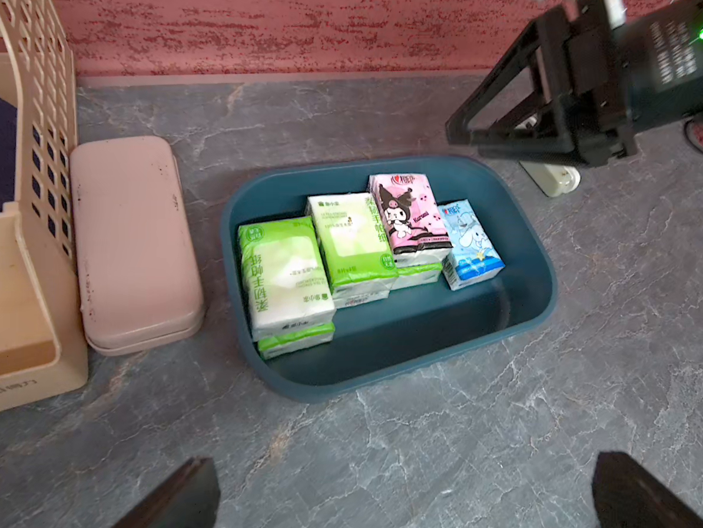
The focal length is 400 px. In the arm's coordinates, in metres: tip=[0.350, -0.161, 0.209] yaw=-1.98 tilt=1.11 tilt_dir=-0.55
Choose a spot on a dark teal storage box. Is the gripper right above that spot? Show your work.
Dark teal storage box: pixel (397, 334)
Where the gripper would land: (322, 523)
Error right in the picture ≈ 0.047 m
Error up in the picture ≈ 0.123 m
Picture right, in the arm's axes = (cos(yaw), sin(yaw)) = (cos(-1.98), sin(-1.98)) = (-0.398, -0.917)
Picture up, in the arm's axes = (-sin(yaw), cos(yaw)) = (0.917, -0.398)
Move = error right * picture right + error up * picture up = 0.047 * (-0.398, -0.917) + 0.123 * (0.917, -0.398) = (0.094, -0.092) m
New position = tip + move = (0.350, -0.161) + (0.094, -0.092) = (0.444, -0.253) m
Distance to move = sqrt(0.094^2 + (-0.092)^2) = 0.132 m
Lined up (within 0.02 m)? 0.132 >= 0.02, so no
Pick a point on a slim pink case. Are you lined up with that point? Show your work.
Slim pink case: pixel (138, 270)
Where the gripper would land: (322, 523)
Error right in the picture ≈ -0.143 m
Error up in the picture ≈ 0.133 m
Picture right, in the arm's axes = (cos(yaw), sin(yaw)) = (cos(-1.98), sin(-1.98)) = (-0.398, -0.917)
Picture up, in the arm's axes = (-sin(yaw), cos(yaw)) = (0.917, -0.398)
Move = error right * picture right + error up * picture up = -0.143 * (-0.398, -0.917) + 0.133 * (0.917, -0.398) = (0.179, 0.078) m
New position = tip + move = (0.350, -0.161) + (0.179, 0.078) = (0.529, -0.083) m
Distance to move = sqrt(0.179^2 + 0.078^2) = 0.195 m
Lined up (within 0.02 m)? 0.195 >= 0.02, so no
